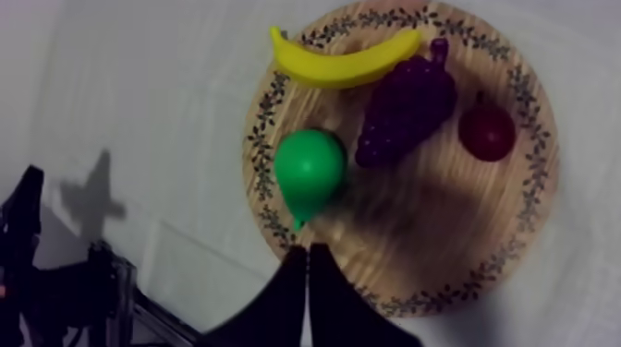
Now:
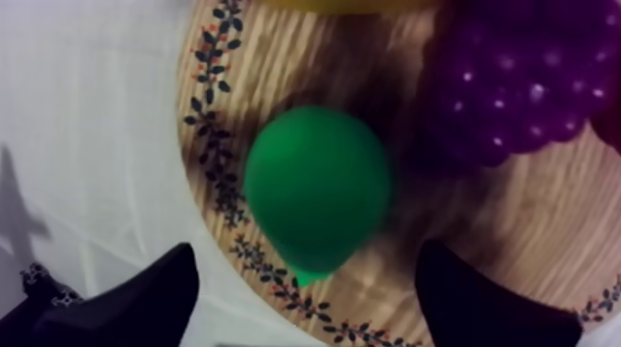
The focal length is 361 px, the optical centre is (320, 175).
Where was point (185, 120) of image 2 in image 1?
[248, 137]
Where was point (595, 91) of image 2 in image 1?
[432, 112]
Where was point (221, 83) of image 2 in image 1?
[270, 120]
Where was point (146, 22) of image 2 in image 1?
[233, 85]
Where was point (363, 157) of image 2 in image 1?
[329, 147]
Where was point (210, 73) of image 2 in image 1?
[265, 114]
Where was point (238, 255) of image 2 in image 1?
[263, 217]
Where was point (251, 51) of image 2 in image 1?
[287, 106]
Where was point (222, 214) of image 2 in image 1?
[258, 191]
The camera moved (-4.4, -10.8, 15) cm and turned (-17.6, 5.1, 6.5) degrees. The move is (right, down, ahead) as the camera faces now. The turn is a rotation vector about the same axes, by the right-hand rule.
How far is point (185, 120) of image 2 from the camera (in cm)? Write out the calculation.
Match in image 1: (248, 137)
Lens distortion: too large to triangulate
Depth by eye ≈ 18.9 cm
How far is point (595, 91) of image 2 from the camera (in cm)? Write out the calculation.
Match in image 1: (432, 112)
Lens distortion: too large to triangulate
Depth by eye ≈ 9.8 cm
